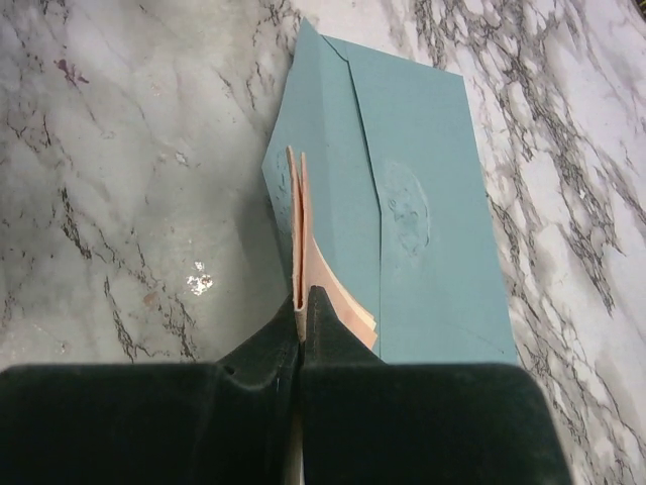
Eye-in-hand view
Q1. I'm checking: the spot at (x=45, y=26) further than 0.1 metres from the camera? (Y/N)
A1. Y

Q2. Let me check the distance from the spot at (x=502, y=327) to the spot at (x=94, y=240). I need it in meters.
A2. 0.215 metres

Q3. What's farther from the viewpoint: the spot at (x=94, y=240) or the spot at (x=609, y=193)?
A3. the spot at (x=609, y=193)

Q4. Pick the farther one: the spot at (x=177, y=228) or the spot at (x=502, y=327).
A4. the spot at (x=502, y=327)

